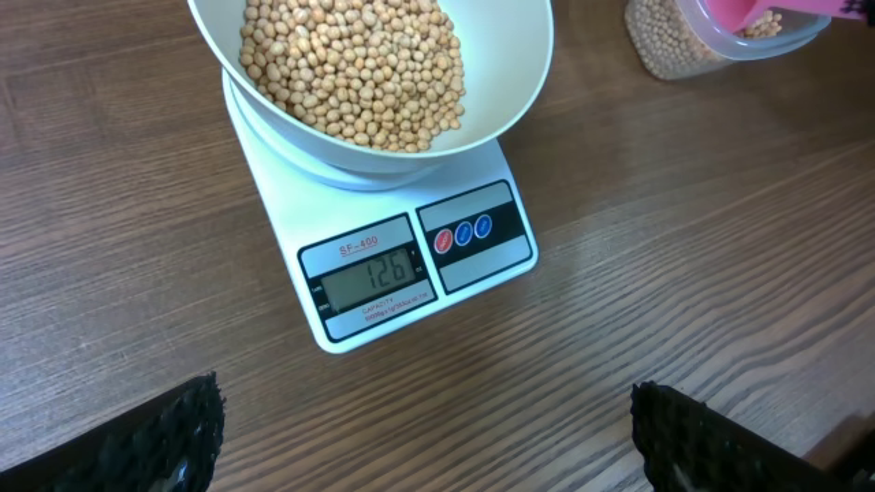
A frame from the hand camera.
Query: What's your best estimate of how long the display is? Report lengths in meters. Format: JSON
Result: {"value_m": 0.051}
